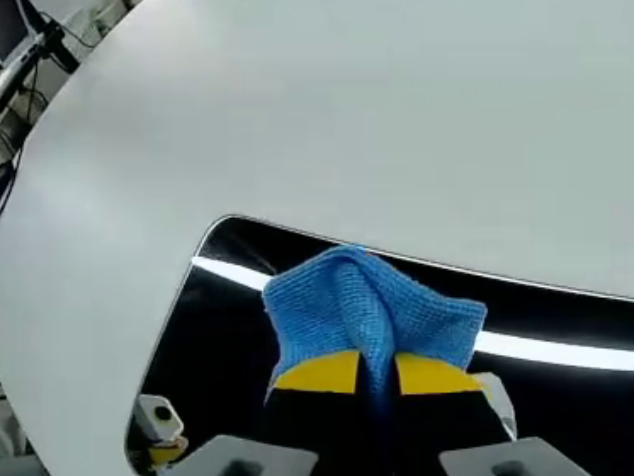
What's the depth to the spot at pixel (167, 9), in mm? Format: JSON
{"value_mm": 469}

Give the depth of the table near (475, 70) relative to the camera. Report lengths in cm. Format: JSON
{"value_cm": 18.5}

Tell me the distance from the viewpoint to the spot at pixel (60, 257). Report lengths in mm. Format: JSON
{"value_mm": 256}

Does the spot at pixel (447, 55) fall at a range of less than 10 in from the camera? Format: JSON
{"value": true}

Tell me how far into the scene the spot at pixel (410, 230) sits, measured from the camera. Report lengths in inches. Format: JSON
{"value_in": 6.2}

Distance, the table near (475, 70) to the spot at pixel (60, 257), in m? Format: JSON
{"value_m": 0.353}

